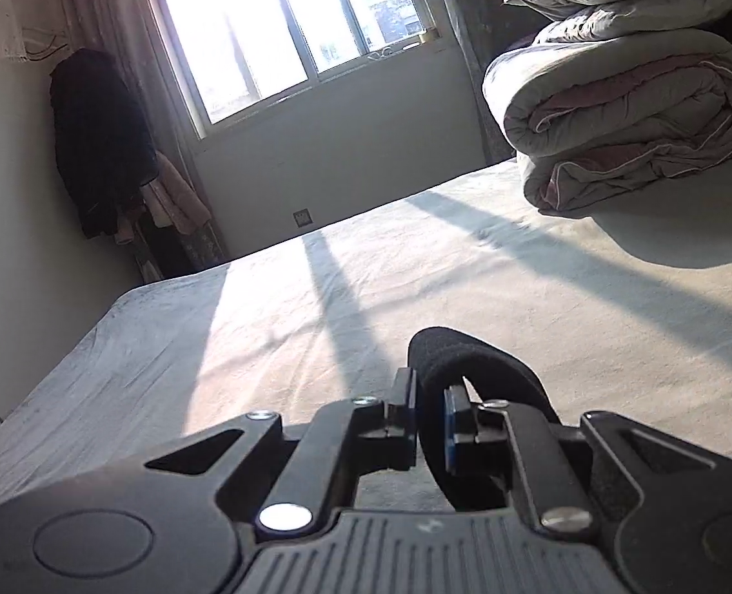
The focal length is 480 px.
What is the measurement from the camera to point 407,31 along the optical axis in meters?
2.211

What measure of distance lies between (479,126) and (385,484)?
2132mm

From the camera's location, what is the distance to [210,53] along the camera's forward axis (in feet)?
7.695

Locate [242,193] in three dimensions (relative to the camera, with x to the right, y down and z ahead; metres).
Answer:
(-0.682, -0.550, 2.509)

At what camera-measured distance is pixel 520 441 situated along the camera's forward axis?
0.079m

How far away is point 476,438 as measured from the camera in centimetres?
9.0

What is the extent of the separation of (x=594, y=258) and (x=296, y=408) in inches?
17.50

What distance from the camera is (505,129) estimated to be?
2.509ft

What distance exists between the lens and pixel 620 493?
0.064 m

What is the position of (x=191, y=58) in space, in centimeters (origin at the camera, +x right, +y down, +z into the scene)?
(-103.1, -132.2, 236.0)

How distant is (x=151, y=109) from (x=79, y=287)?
3.297ft

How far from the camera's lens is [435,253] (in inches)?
34.65

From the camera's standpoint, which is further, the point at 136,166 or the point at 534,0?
the point at 136,166

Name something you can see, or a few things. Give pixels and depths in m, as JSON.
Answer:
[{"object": "folded duvet", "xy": [624, 120], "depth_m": 0.709}]

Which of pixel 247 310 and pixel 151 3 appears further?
pixel 151 3

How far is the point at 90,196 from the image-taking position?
6.926 feet

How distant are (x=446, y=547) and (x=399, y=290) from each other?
2.420ft

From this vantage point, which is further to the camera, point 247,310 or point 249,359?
point 247,310
